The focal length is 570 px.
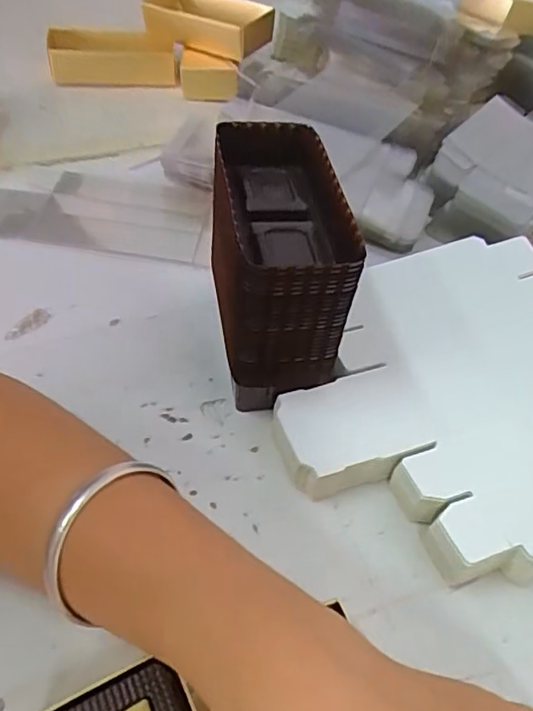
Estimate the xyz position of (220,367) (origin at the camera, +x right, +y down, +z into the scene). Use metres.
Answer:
(-0.027, 0.007, 0.341)

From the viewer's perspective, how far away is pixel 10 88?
54.4 cm

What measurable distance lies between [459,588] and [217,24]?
0.508 meters

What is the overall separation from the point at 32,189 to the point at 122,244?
9.7 centimetres

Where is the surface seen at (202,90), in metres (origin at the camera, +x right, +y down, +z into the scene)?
(-0.062, -0.257, 0.550)

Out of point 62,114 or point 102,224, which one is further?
point 62,114

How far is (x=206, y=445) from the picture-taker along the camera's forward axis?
0.311 metres

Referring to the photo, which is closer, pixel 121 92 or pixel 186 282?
pixel 186 282

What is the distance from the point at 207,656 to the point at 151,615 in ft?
0.076

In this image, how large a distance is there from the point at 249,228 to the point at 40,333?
0.153m

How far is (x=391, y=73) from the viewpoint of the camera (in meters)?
0.502

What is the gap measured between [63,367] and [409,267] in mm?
222

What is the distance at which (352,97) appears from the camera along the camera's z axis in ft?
1.596

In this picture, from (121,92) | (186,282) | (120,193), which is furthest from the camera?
(121,92)

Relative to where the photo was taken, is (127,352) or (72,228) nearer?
(127,352)

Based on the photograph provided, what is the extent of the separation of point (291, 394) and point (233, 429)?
38 mm

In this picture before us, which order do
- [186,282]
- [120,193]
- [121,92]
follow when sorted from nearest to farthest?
1. [186,282]
2. [120,193]
3. [121,92]

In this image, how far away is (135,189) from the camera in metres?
0.444

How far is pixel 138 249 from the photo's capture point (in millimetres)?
404

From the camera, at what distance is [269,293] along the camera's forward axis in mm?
250

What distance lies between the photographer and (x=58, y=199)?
43.5cm

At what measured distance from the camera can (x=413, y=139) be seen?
46.1cm

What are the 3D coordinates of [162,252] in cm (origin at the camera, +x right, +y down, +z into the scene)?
(-7.3, -7.3, 40.2)
